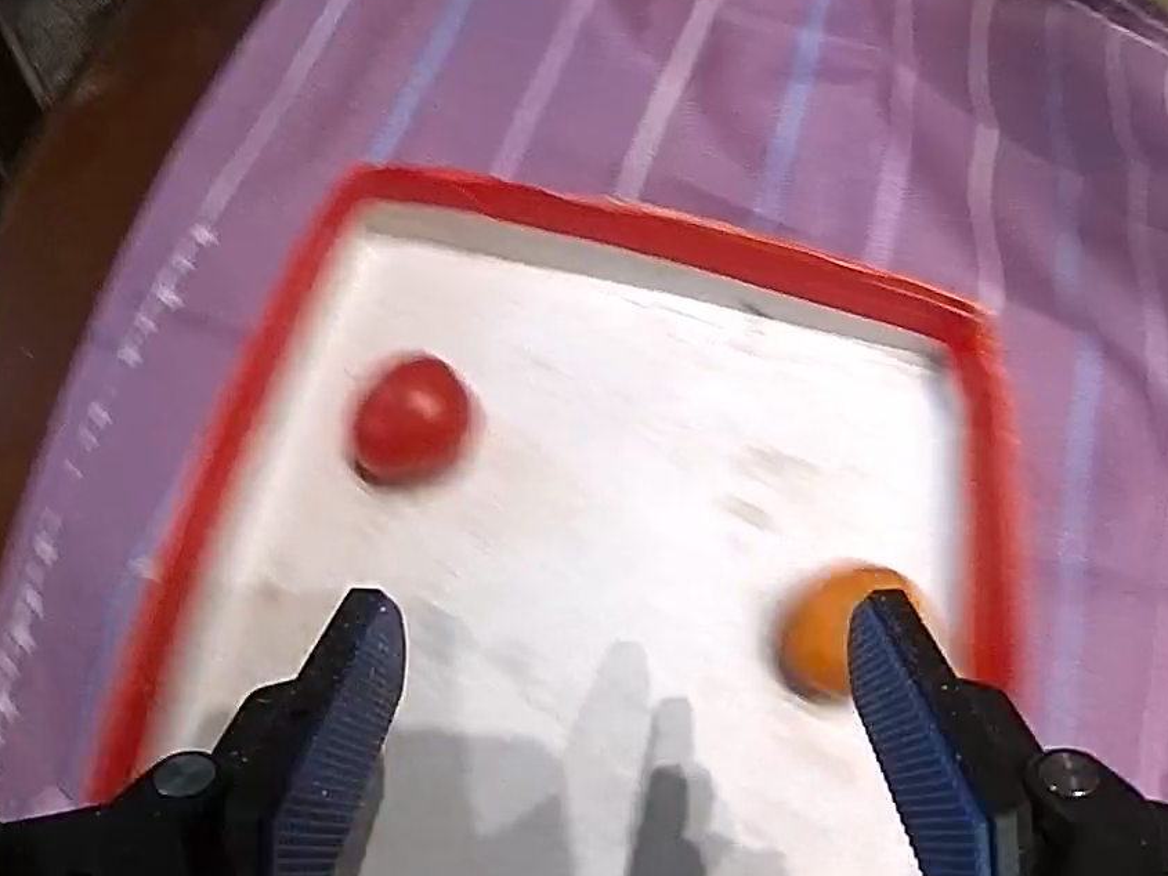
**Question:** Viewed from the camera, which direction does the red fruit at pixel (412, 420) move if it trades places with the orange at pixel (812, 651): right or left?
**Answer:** Right

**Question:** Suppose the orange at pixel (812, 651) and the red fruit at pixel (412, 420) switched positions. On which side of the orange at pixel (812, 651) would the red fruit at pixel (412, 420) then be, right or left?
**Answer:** Right

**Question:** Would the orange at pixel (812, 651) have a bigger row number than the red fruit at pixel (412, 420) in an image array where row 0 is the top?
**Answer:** Yes

